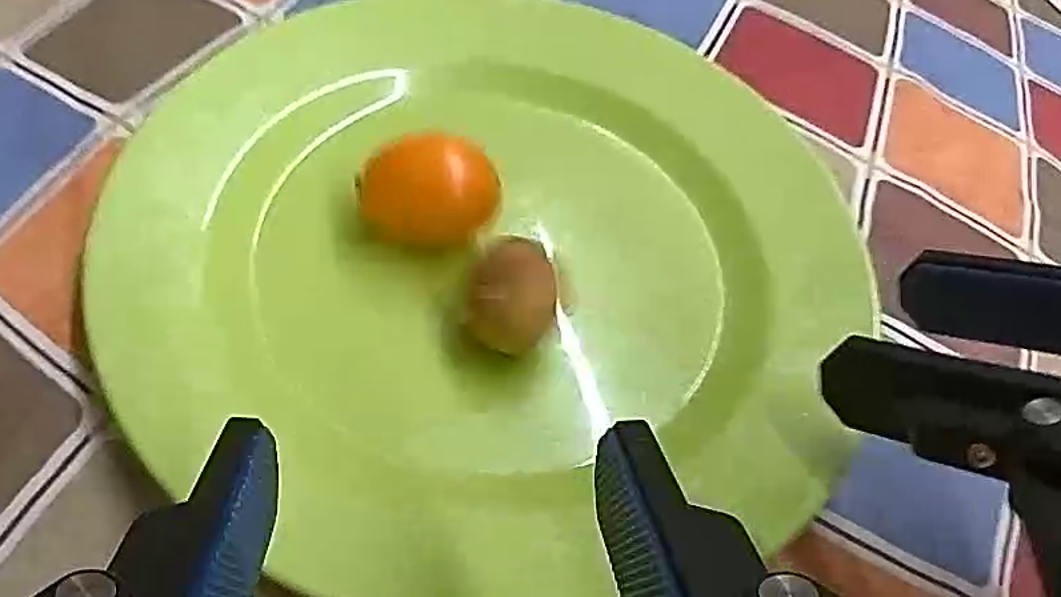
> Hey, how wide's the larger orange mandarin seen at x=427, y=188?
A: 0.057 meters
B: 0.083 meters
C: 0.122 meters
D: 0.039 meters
D
